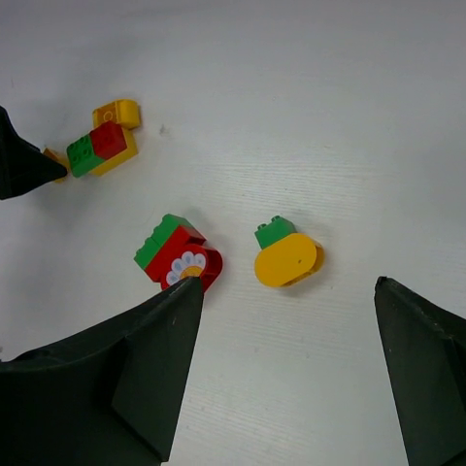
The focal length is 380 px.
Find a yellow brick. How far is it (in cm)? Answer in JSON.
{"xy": [122, 112], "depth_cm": 45.3}
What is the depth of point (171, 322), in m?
0.11
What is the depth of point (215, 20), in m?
0.45
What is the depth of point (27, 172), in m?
0.43
